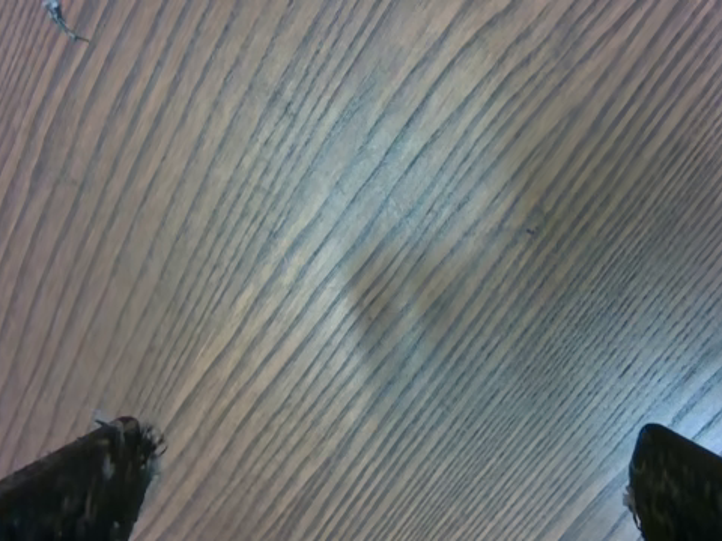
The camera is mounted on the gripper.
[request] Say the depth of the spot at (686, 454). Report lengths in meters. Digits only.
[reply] 0.075
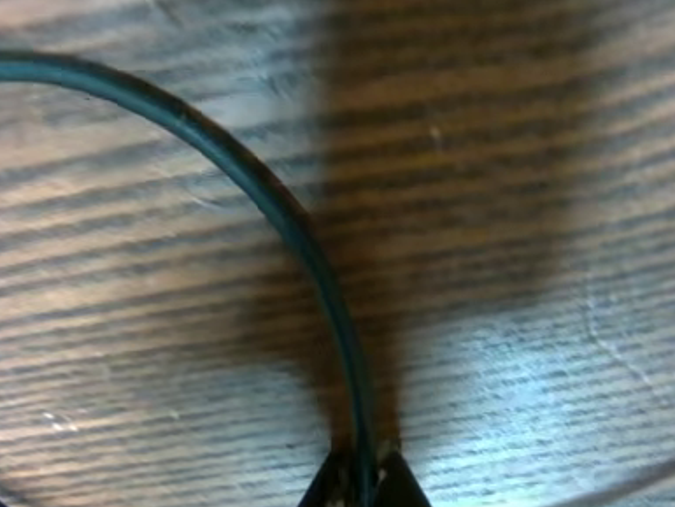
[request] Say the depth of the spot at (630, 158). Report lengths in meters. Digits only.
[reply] 0.070
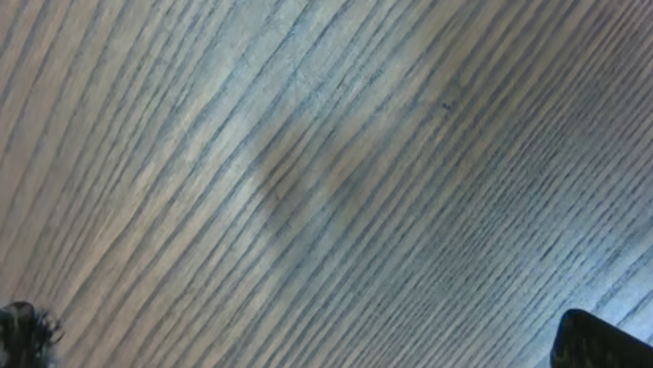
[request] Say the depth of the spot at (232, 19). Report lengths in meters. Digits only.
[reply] 0.188
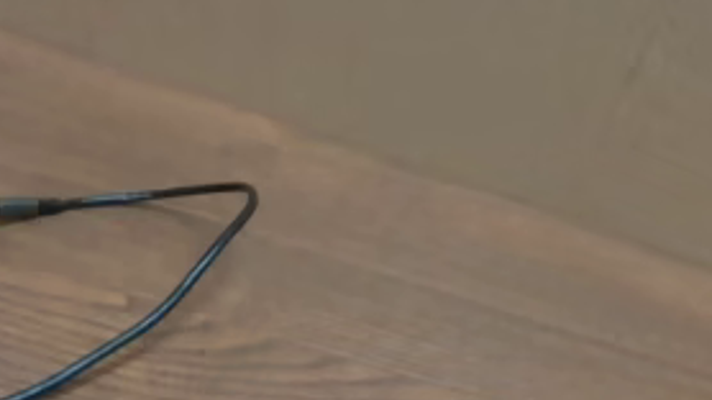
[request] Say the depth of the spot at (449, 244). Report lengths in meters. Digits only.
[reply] 0.534
